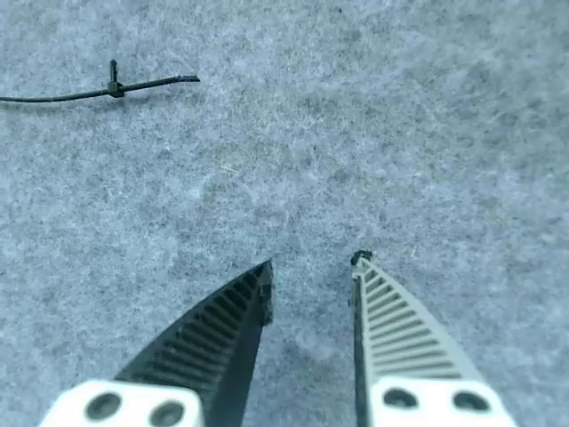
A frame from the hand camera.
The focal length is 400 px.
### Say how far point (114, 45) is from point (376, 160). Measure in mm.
Approx. 109 mm

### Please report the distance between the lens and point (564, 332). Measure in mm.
Approx. 115 mm

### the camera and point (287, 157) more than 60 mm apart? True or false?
True

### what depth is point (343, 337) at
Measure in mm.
Approx. 131 mm

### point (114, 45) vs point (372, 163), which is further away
Point (114, 45)

